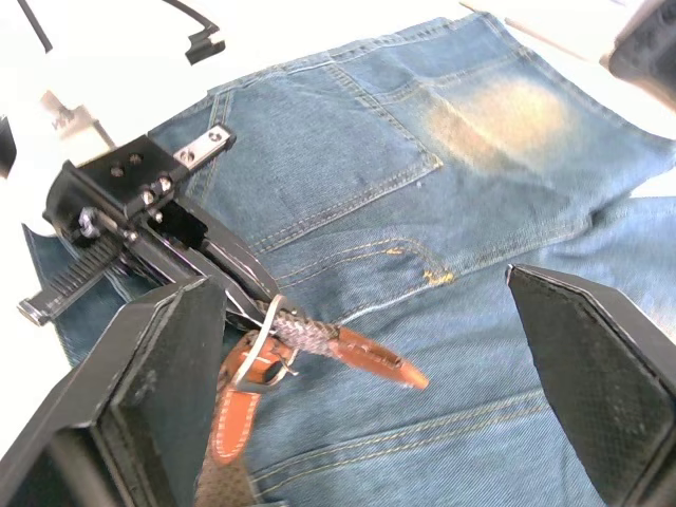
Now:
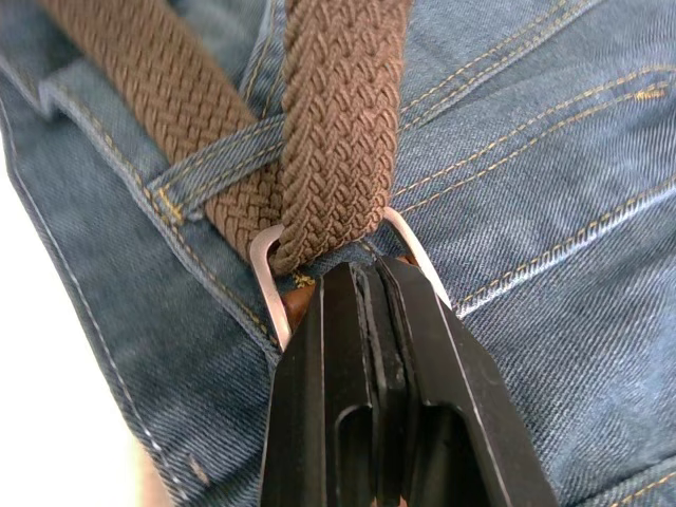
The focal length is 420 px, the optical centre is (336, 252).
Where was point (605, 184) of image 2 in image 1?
[350, 297]
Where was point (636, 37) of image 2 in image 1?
[403, 217]
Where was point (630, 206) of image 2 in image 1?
[360, 309]
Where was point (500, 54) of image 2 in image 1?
[327, 214]
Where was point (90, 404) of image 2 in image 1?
[52, 379]
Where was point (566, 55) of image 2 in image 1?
[365, 220]
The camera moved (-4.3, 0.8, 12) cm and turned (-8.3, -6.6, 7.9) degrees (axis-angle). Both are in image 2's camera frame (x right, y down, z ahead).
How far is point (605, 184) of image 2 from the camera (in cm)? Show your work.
Match in image 1: (350, 297)
Lens distortion: small
Corrected for the turn = (350, 297) rotated by (8.3, 6.6, -7.9) degrees = (401, 231)
Shift in x = 401 - 605 = -204 px
Pixels from centre = 401 - 336 = 65 px
Depth = (focal length * move right - pixels from centre * move ahead) / shift = (420 * (-4.3) - 65 * 12) / (-204) = (-1806 - 780) / (-204) = -2586 / (-204) = 12.7 cm
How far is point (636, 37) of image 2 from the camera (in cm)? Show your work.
Match in image 1: (403, 217)
Lens distortion: small
Corrected for the turn = (403, 217) rotated by (8.3, 6.6, -7.9) degrees = (446, 140)
Shift in x = 446 - 636 = -190 px
Pixels from centre = 446 - 336 = 110 px
Depth = (focal length * move right - pixels from centre * move ahead) / shift = (420 * (-4.3) - 110 * 12) / (-190) = (-1806 - 1320) / (-190) = -3126 / (-190) = 16.5 cm
